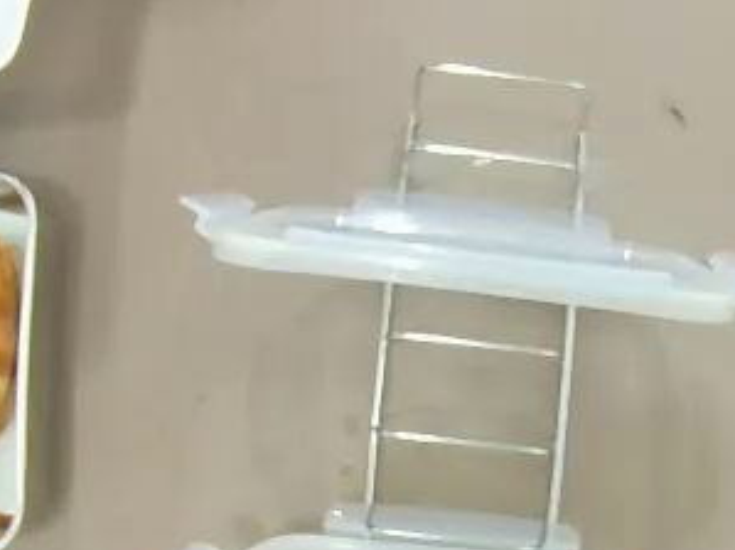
Please tell me the depth of pixel (448, 482) as seen from the camera. [mm] Reply in plain English.
427 millimeters, roughly.

Tell me if pixel (529, 13) is nearer to the camera than 800 millimeters. Reply YES or NO.
YES

depth from camera for pixel (446, 374)
[mm] Reply in plain English.
Its depth is about 435 millimeters.

What's the camera depth reading for pixel (274, 295)? [mm] Reply in plain English.
About 452 millimeters.

Pixel (180, 460) closer than 1000 millimeters to the lens? Reply YES or NO.
YES

How far does pixel (352, 371) lie from the point of view of this shot? [mm] Reply in plain English.
Pixel (352, 371) sits about 441 millimeters away.

Estimate how far pixel (448, 482) lies from pixel (352, 371) in the physical scene. [mm] Reply in plain English.
They're about 72 millimeters apart.

